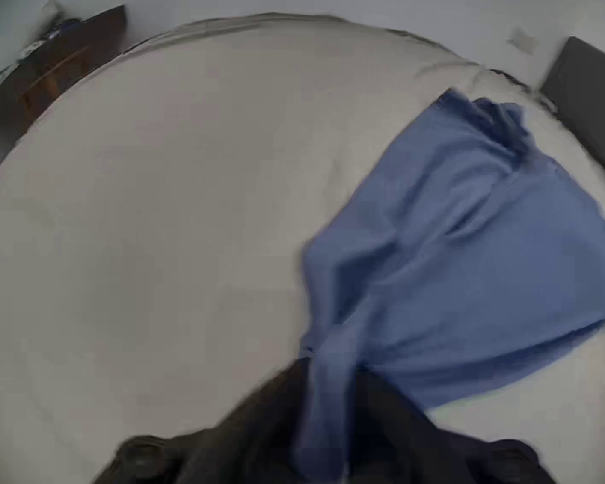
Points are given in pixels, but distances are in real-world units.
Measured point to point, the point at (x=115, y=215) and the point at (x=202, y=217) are 97mm apart.
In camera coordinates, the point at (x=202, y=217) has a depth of 175mm.
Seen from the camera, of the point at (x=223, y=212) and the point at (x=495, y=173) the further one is the point at (x=495, y=173).
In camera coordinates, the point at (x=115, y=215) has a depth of 182mm.
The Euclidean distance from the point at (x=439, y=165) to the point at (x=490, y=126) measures 166mm.
